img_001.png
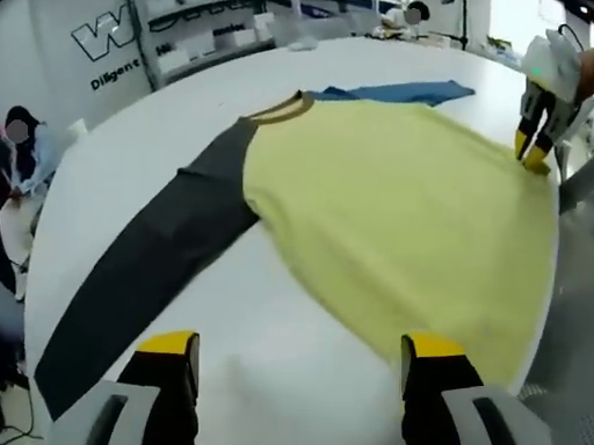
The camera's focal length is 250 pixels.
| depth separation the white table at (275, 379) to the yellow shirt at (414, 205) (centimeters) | 7.8 |
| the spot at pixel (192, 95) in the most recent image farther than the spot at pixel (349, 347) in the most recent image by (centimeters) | 42.5 |
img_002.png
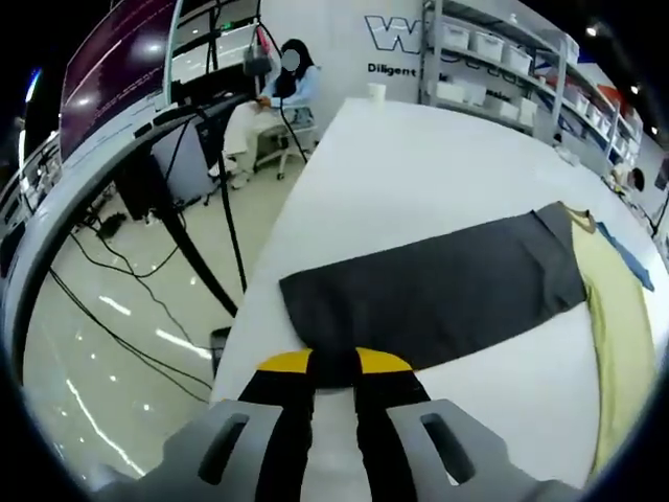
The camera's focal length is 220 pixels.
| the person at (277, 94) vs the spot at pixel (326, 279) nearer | spot at pixel (326, 279) |
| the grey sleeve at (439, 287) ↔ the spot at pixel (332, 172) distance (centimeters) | 21.4 |
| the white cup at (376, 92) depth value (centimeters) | 63.4 |
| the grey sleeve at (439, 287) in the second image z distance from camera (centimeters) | 16.6 |
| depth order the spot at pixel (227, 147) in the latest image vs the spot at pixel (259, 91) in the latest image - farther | spot at pixel (259, 91) in the latest image |
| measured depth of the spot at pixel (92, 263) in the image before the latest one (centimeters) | 20.2 |
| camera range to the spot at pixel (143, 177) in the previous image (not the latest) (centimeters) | 29.7 |
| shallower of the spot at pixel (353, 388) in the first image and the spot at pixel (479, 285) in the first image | spot at pixel (353, 388) in the first image |
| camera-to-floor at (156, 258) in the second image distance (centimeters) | 127.9 |
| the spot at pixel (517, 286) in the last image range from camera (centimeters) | 15.9 |
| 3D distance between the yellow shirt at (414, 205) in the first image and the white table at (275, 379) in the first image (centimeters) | 17.8 |
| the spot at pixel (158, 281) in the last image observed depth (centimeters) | 114.2 |
